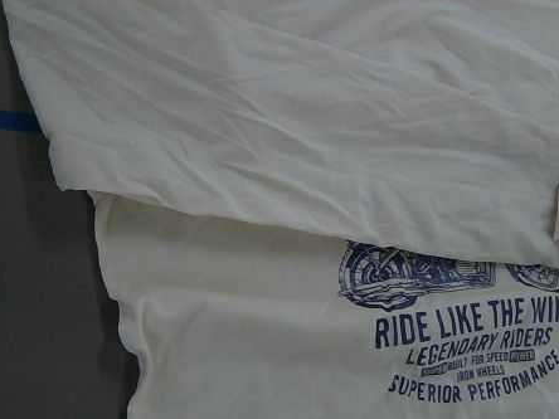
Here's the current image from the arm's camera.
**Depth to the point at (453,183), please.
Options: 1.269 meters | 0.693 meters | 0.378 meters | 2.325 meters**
0.378 meters

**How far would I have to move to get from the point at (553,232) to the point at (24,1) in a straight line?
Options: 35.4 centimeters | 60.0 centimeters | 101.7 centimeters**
35.4 centimeters

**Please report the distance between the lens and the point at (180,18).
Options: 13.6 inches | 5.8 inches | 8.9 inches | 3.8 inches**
13.6 inches

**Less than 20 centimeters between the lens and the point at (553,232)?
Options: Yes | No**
No

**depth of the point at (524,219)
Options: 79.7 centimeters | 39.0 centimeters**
39.0 centimeters

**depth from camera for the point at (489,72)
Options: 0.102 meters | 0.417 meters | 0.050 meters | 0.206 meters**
0.417 meters

